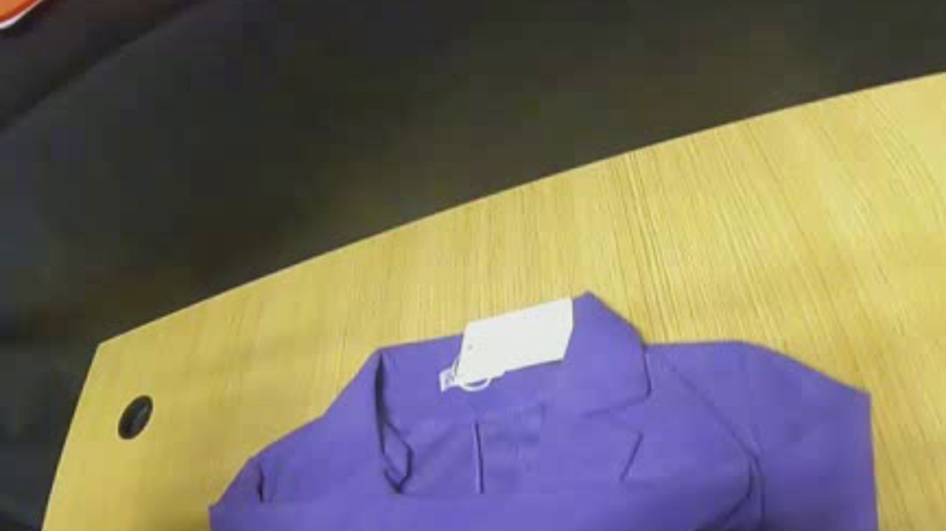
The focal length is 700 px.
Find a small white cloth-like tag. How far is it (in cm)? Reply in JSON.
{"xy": [521, 337], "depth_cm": 48.4}
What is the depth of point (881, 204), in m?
0.47
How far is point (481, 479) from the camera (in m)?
0.43
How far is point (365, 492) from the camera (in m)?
0.43
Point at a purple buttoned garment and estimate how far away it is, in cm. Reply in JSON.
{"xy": [628, 497], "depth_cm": 38.7}
